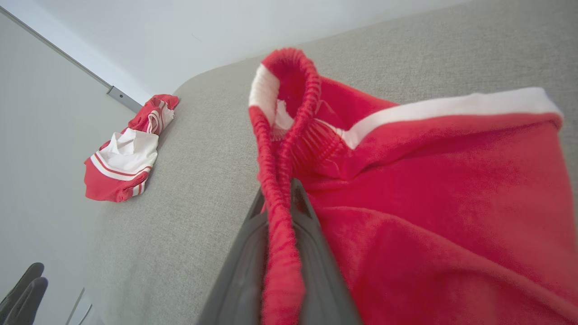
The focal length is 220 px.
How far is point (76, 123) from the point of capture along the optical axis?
2.670 feet

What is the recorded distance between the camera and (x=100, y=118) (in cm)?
86.8

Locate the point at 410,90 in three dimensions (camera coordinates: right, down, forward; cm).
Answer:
(11.1, -6.5, 20.1)

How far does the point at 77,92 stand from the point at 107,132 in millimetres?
176

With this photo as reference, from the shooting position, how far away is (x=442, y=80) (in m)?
0.192

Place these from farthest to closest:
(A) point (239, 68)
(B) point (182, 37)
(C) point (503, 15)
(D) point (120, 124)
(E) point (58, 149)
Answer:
(D) point (120, 124), (E) point (58, 149), (B) point (182, 37), (A) point (239, 68), (C) point (503, 15)

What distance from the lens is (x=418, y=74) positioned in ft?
0.682

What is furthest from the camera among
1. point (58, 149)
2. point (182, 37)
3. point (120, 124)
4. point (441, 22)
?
point (120, 124)

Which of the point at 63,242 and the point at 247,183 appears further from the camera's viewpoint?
the point at 63,242

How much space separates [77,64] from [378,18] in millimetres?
1050

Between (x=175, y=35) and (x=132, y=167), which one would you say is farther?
(x=175, y=35)

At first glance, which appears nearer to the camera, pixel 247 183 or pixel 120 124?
pixel 247 183

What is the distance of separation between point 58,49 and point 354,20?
1.049m

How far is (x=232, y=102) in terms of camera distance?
34.2 cm

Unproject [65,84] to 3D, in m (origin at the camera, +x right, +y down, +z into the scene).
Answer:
(-0.822, -0.283, 0.777)

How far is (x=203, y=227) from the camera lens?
0.237 m

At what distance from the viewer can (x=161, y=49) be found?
687 mm

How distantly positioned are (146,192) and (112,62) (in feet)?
2.709

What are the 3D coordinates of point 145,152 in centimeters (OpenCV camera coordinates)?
(-24.4, -1.5, 37.6)

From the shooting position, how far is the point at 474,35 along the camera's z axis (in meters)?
0.208

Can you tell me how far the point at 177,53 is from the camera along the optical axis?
26.62 inches

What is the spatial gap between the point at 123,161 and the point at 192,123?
0.137 metres

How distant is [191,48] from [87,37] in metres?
0.483
